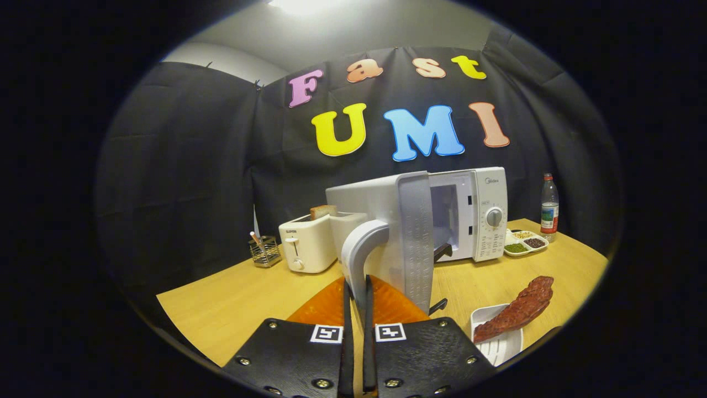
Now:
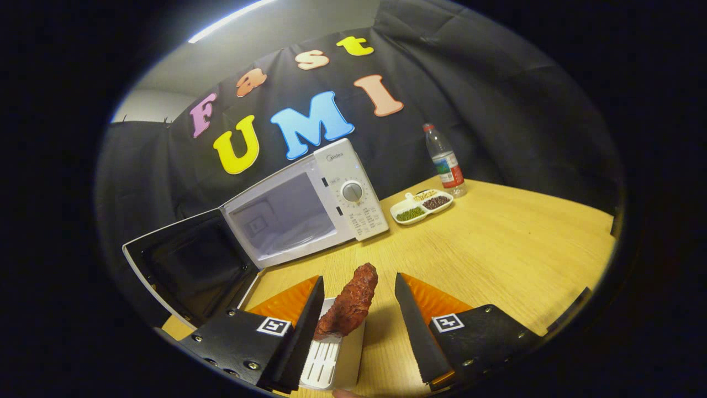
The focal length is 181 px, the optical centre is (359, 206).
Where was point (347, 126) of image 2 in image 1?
[459, 146]
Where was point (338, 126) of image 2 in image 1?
[450, 144]
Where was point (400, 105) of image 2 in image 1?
[507, 141]
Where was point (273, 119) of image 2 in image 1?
[386, 115]
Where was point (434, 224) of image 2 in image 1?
[534, 261]
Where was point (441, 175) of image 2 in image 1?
[544, 221]
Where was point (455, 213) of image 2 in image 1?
[549, 256]
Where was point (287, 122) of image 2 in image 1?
[401, 123]
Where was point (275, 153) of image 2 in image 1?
[380, 150]
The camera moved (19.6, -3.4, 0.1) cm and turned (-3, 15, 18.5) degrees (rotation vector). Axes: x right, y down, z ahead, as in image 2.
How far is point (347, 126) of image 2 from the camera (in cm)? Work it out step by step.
Same point in image 1: (459, 146)
Lens distortion: too large to triangulate
Depth ≈ 76.6 cm
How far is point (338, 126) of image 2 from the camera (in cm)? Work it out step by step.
Same point in image 1: (450, 144)
Lens distortion: too large to triangulate
Depth ≈ 76.6 cm
